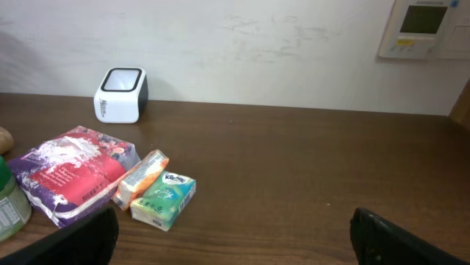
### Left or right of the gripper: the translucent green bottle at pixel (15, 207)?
Left.

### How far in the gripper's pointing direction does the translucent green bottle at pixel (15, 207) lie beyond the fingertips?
0.133 meters.

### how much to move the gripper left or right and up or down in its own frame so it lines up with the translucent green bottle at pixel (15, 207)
0.245 meters left and 0.116 meters down.

